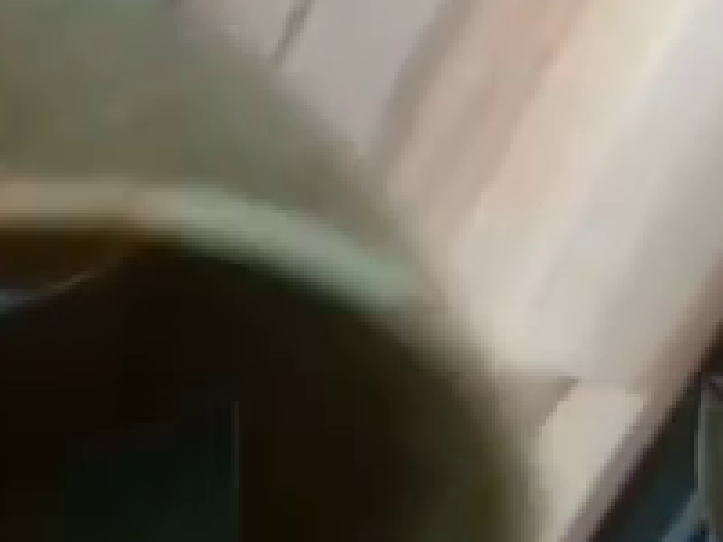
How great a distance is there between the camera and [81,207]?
0.09 m

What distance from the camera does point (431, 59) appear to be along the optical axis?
0.22 metres

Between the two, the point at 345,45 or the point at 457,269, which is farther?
the point at 457,269

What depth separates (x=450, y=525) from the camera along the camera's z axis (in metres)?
0.13

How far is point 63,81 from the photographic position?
0.10 metres

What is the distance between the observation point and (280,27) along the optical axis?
0.669 ft

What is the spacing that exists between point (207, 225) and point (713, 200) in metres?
0.19

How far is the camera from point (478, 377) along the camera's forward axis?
106 millimetres

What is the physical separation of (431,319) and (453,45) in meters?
0.13

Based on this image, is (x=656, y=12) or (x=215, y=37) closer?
(x=215, y=37)

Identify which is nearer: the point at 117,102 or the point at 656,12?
the point at 117,102

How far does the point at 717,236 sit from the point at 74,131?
19.8 centimetres

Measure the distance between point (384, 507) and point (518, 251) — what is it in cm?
11.7

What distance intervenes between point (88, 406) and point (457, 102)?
8.8 centimetres

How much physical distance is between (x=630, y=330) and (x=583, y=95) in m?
0.06

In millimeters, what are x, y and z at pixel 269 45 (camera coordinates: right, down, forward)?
(-16, -40, 205)

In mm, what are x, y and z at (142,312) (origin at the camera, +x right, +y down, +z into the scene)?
(-39, 7, 210)

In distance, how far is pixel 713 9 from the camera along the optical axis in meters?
0.23

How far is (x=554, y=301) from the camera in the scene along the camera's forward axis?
0.26 m

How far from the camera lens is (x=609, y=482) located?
0.29 m

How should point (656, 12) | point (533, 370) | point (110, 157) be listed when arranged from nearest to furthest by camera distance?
point (110, 157)
point (656, 12)
point (533, 370)

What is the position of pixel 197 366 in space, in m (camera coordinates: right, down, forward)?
(-0.028, 0.016, 0.198)

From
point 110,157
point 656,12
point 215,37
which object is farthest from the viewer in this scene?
point 656,12
